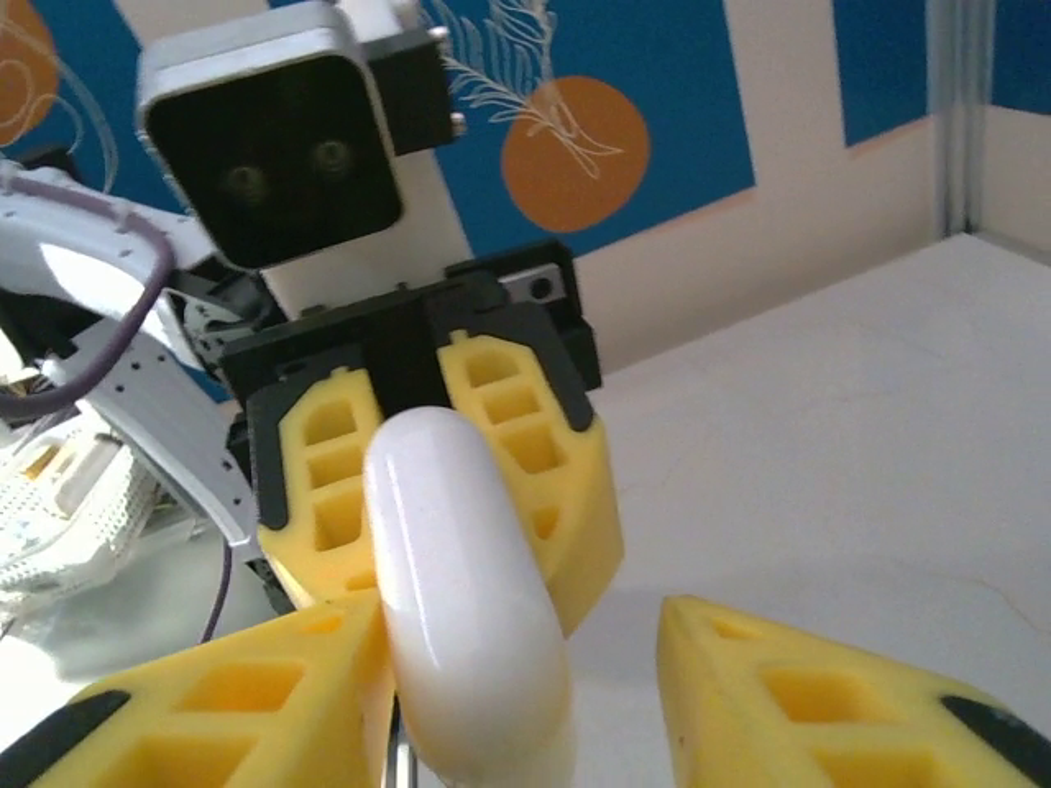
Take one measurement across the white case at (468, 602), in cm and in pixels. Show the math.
Real span ~ 2.1 cm
Edges: (385, 618), (546, 588)
Span in the image = sqrt((546 - 385)**2 + (618 - 588)**2) = 164 px
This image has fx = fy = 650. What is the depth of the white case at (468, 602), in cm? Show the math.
Depth = focal length * real span / span in the image = 650 * 2.1 / 164 = 8.3 cm
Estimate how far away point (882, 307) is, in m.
0.689
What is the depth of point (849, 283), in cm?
74.7
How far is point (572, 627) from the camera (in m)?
0.116
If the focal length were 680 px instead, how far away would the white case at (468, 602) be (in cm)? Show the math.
Depth = focal length * real span / span in the image = 680 * 2.1 / 164 = 8.7 cm
